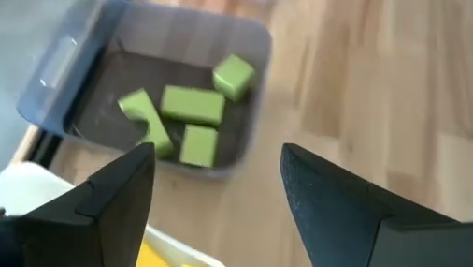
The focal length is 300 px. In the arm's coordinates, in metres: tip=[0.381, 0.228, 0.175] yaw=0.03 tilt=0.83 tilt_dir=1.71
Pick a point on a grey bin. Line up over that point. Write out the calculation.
Grey bin: at (72, 76)
Going straight down, the gripper lands at: (232, 221)
Offset right in the image: about -0.158 m
Offset up in the image: about 0.138 m
Image right, in the arm's axes = (cos(yaw), sin(yaw)) = (cos(0.03), sin(0.03)) = (1.000, 0.030)
Image up, in the arm's axes = (-sin(yaw), cos(yaw)) = (-0.030, 1.000)
Move = offset right * image right + offset up * image up = -0.158 * (1.000, 0.030) + 0.138 * (-0.030, 1.000) = (-0.162, 0.133) m
Goal = tip + move = (0.381, 0.228) + (-0.162, 0.133) = (0.219, 0.361) m
Length of the move = sqrt((-0.162)^2 + 0.133^2) = 0.210 m
Lined up to begin with (within 0.02 m)? 0.210 >= 0.02, so no
